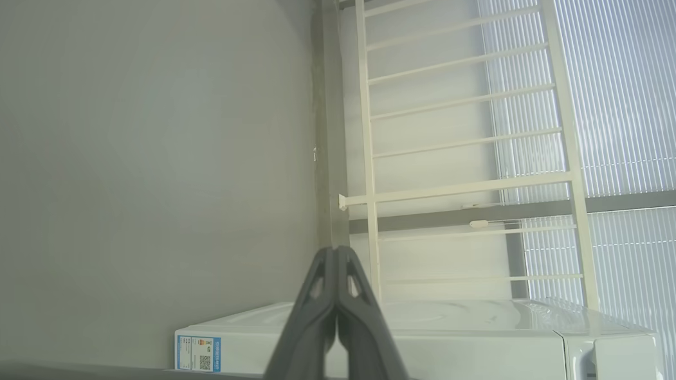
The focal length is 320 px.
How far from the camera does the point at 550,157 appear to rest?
1.192 meters

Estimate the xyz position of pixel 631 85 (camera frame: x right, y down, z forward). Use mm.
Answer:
(1121, -402, 1171)

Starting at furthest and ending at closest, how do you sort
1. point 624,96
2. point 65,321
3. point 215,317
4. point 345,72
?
point 345,72, point 624,96, point 215,317, point 65,321

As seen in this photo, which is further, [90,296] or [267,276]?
[267,276]

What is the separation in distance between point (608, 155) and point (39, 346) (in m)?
1.673

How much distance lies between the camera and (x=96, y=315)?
1.623 feet

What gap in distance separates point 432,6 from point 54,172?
4.966 feet

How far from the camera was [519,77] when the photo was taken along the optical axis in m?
1.271

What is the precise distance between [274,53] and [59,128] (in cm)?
87.9

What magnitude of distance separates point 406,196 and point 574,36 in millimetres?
919

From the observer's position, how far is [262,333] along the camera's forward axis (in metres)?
0.555

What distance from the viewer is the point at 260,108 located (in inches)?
43.23

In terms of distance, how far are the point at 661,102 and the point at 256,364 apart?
1617 millimetres

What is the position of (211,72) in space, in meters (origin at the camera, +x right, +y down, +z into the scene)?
(-0.334, -0.310, 0.874)

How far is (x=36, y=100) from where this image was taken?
1.537 feet

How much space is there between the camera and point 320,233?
4.475ft

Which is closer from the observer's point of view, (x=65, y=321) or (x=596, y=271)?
(x=65, y=321)

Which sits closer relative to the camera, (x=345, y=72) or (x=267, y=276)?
(x=267, y=276)

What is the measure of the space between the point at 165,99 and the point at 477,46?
4.021ft

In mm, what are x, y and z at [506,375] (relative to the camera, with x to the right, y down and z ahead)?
(241, 263, 413)

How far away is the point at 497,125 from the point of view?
127.6 centimetres

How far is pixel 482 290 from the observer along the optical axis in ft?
3.999

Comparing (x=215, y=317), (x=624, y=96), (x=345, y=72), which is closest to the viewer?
(x=215, y=317)
